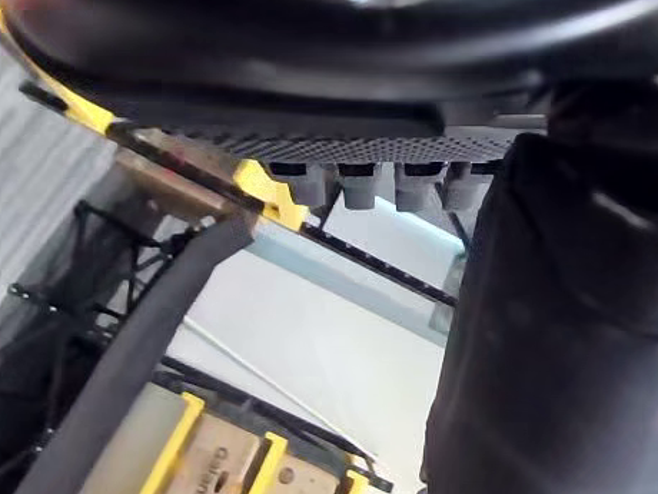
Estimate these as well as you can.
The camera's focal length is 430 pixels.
**How far from the camera would you say the surface at column 303, row 179 is?**
11.2 cm from the camera.

**Could you estimate how far the surface at column 488, row 215 is from the camera?**
Maybe 5.8 cm.

**distance the surface at column 570, row 236 and the surface at column 474, row 428**
approx 3.1 cm

**So how far away from us is the surface at column 139, row 80 in this picture?**
About 5.4 cm from the camera.

**Work out whether the surface at column 9, row 262 or the surface at column 474, row 428 is the more distant one.**
The surface at column 9, row 262 is further away.

**Compute the depth of the surface at column 570, row 236 in camera coordinates.**
Around 4.5 cm.

**How far away from the viewer does the surface at column 522, row 12 sit?**
Depth: 4.1 cm.

